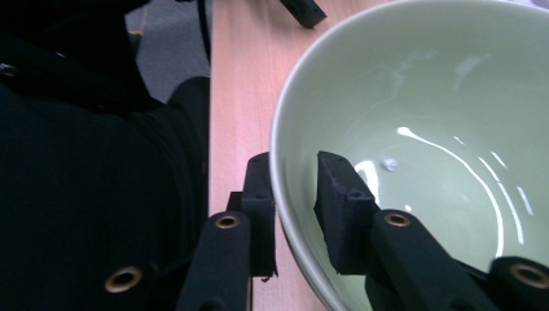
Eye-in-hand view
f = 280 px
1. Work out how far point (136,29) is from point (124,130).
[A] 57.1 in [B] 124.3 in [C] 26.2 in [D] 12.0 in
[A]
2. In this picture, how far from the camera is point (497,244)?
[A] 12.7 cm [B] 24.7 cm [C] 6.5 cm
[A]
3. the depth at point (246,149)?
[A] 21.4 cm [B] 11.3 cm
[A]
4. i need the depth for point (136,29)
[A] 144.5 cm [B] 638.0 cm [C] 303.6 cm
[A]
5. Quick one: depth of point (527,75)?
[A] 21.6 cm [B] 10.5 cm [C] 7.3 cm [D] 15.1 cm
[B]
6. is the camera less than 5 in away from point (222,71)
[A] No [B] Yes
[A]
